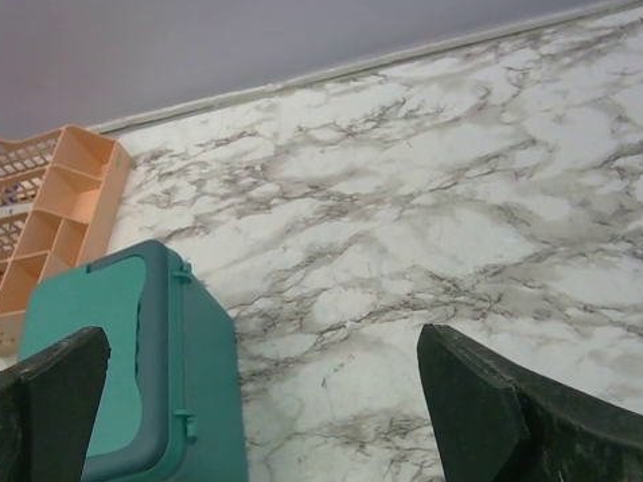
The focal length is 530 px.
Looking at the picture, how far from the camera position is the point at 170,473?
14.31 inches

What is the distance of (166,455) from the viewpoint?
35.7 centimetres

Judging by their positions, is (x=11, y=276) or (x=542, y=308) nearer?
(x=542, y=308)

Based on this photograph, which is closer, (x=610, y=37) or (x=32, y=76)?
(x=610, y=37)

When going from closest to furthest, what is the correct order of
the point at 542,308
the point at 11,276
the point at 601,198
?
the point at 542,308 → the point at 601,198 → the point at 11,276

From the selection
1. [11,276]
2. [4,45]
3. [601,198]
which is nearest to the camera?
[601,198]

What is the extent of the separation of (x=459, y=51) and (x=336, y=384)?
47.8cm

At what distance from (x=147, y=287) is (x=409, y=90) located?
44.7 cm

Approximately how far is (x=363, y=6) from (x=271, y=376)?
1.654 ft

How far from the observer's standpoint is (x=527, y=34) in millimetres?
706

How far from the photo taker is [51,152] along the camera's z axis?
809 millimetres

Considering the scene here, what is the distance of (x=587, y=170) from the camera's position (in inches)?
21.98

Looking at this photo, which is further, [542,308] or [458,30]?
[458,30]

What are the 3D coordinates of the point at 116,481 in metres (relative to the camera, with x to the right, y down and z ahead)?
(-0.145, 0.170, 0.355)

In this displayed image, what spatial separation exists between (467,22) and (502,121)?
0.19 metres

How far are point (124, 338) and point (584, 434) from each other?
1.298ft

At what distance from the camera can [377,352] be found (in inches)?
20.08

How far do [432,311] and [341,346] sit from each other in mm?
95

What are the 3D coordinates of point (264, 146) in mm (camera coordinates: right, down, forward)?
(-81, -131, 743)

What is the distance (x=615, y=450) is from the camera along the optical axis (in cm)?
6.6

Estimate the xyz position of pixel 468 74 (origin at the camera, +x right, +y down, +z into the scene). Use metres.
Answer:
(0.186, -0.210, 0.696)

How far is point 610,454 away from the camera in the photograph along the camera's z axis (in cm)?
6.7

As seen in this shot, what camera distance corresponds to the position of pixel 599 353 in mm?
450
